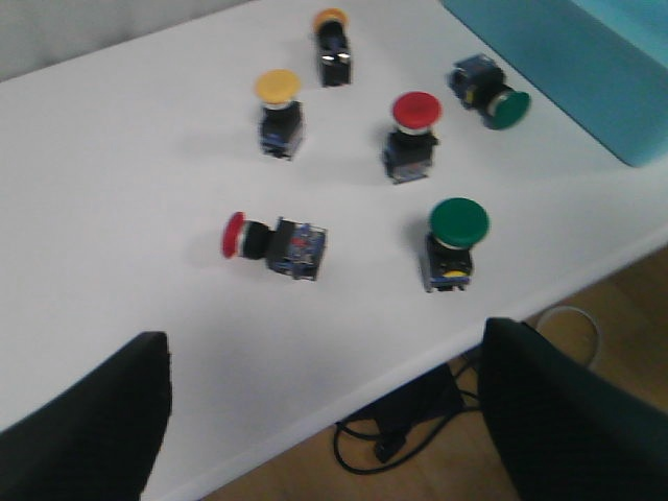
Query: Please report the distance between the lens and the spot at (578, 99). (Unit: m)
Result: It's about 0.457 m away.
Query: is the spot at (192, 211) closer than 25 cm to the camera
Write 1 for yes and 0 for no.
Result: 0
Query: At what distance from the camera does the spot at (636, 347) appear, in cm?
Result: Somewhere near 116.5 cm.
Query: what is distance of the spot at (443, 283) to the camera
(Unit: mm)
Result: Roughly 367 mm.
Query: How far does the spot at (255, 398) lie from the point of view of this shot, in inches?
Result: About 13.7 in.
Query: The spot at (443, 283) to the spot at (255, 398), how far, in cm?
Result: Somewhere around 15.3 cm.
